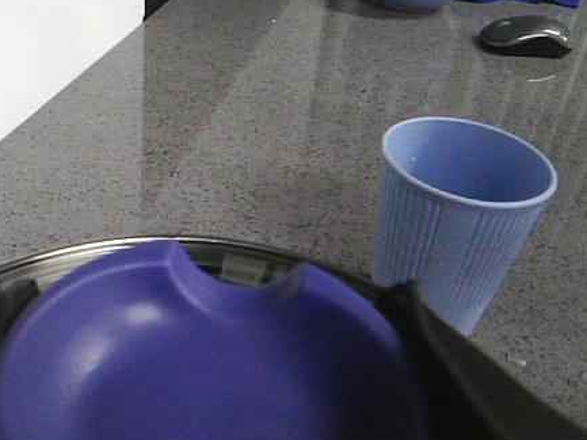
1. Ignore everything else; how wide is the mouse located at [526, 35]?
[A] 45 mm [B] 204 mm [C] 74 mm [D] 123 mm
[A]
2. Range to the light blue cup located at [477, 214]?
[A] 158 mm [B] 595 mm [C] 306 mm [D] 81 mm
[C]
